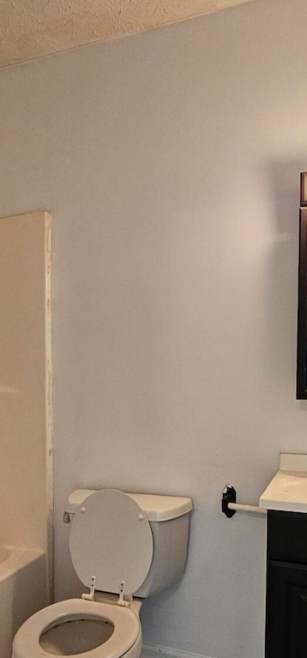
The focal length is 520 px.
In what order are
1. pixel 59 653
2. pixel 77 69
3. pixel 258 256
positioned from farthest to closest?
pixel 77 69 > pixel 258 256 > pixel 59 653

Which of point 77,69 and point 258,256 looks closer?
point 258,256

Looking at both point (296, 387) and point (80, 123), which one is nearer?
point (296, 387)

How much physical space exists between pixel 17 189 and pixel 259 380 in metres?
1.26

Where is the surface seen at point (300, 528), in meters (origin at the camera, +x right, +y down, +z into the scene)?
(0.40, 0.54, 1.35)

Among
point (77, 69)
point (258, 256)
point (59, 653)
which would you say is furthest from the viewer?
point (77, 69)

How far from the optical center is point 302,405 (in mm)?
1727

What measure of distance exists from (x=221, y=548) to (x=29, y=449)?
861 millimetres

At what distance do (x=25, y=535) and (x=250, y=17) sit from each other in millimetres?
2084

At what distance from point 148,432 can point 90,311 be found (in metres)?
0.52

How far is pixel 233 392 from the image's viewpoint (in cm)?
182

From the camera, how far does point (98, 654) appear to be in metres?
1.29

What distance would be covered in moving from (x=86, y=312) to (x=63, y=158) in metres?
0.62

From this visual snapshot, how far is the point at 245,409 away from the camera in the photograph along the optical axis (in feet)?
5.90

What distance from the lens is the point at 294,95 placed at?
6.01 feet

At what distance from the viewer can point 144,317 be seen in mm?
1961

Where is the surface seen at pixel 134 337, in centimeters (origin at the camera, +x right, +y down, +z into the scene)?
(-7, 4, 197)

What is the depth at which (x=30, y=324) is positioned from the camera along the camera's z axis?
2.11 metres

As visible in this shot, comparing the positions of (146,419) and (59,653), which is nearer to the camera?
(59,653)

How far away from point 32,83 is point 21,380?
1.19 metres

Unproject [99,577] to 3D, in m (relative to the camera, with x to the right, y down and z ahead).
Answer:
(-0.19, 0.88, 1.73)

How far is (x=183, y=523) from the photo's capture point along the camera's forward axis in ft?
5.89

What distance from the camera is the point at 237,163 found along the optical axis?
1.88 m
